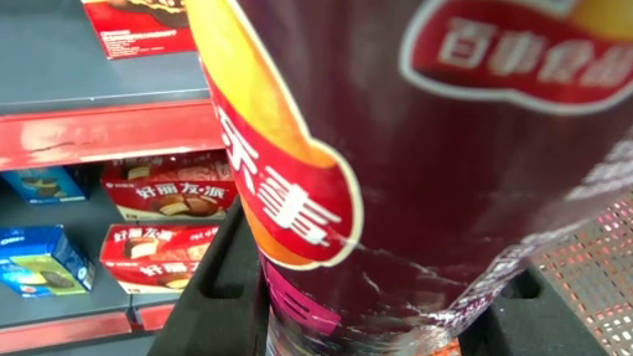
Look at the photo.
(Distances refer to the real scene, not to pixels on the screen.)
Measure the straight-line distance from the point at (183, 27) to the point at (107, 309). approximately 46.5cm
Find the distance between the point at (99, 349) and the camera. approximately 63.7cm
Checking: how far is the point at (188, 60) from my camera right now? approximately 35.2cm
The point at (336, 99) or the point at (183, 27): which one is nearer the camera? the point at (336, 99)
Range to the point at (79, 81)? approximately 33.1cm
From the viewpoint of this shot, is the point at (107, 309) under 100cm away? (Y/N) Y
